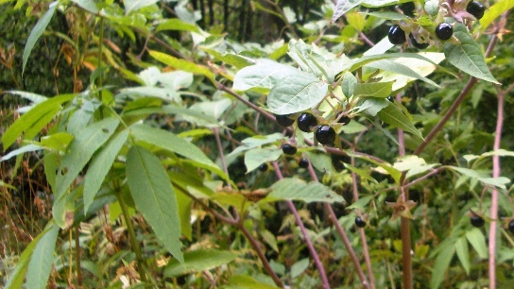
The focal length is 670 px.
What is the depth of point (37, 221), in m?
0.791
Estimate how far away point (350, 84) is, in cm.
46.7
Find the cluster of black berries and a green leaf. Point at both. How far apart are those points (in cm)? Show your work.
Cluster of black berries: at (439, 28), depth ≈ 46.6 cm
Green leaf: at (154, 197), depth ≈ 57.1 cm
Gap across the image ≈ 25.3 cm
Depth gap = 57.1 - 46.6 = 10.5 cm
Distance = √(gap across the image² + depth gap²) = √(25.3² + 10.5²) = 27.4 cm
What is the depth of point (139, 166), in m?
0.588
